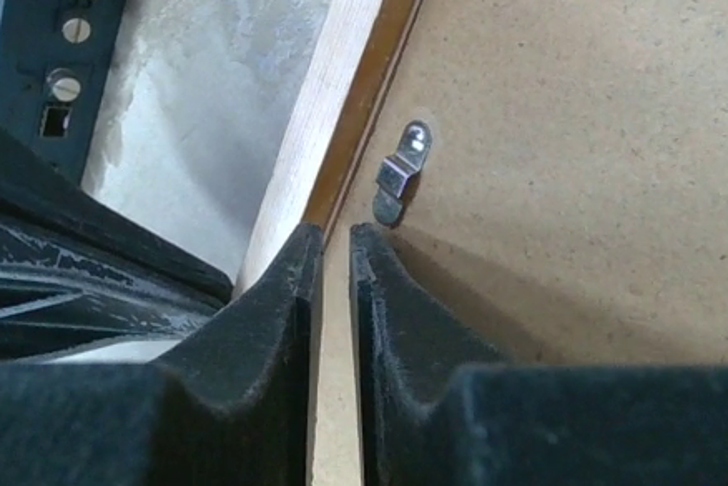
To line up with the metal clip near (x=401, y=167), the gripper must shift right.
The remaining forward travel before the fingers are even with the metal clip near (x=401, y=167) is 0.3 inches.
